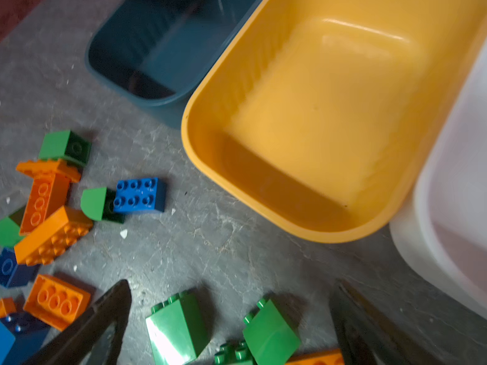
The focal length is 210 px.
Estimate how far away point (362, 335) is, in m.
0.069
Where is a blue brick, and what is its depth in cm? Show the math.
Location: (140, 194)
Edge pixels: (115, 197), (165, 194)
Size in the image = sqrt((165 - 115)^2 + (197 - 194)^2) = 50 px
True size ≈ 5.0 cm
Depth = focal length * true size / size in the image = 210 * 5.0 / 50 = 21.0 cm
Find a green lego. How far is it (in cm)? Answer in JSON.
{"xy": [179, 339], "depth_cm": 15.5}
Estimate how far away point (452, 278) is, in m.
0.103
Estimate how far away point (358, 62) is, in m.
0.222
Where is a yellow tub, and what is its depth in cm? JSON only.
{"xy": [320, 105], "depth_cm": 21.7}
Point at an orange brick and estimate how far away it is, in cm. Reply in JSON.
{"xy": [58, 302], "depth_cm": 21.2}
